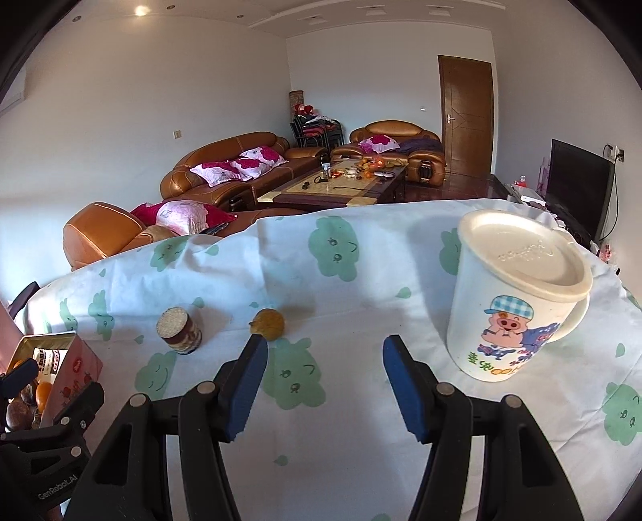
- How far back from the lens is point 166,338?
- about 172mm
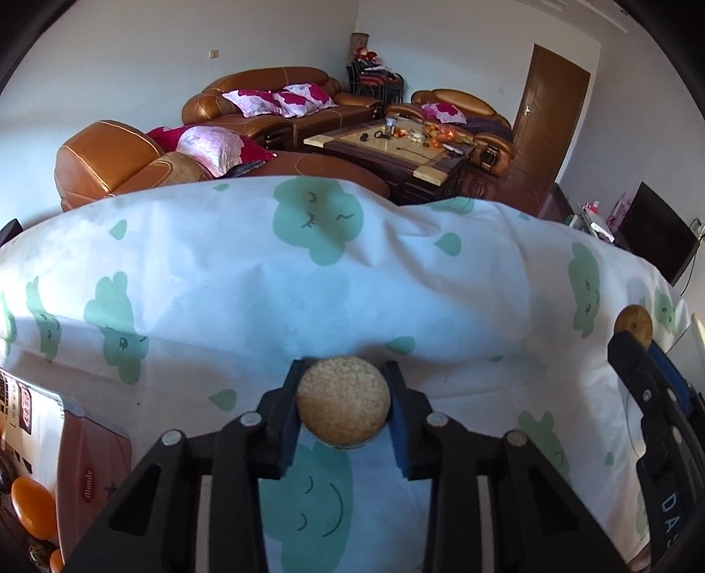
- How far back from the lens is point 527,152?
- about 2819mm
